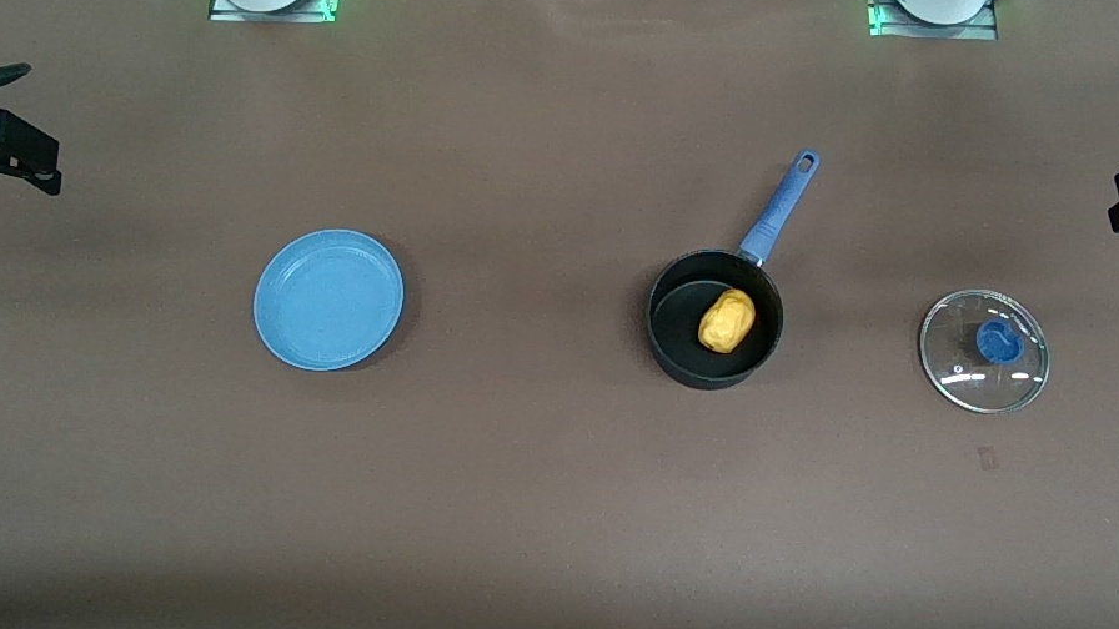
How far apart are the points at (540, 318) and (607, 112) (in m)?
0.332
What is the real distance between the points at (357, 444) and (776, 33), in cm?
85.4
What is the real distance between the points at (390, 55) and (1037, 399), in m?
1.035
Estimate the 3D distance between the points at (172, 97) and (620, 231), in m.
0.694
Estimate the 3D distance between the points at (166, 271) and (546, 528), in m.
0.630
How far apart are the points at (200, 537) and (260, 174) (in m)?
0.501
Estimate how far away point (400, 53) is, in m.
1.234
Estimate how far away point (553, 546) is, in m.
1.006
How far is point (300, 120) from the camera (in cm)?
119.6
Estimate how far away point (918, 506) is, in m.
1.019
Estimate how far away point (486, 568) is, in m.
0.996
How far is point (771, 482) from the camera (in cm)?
103.0
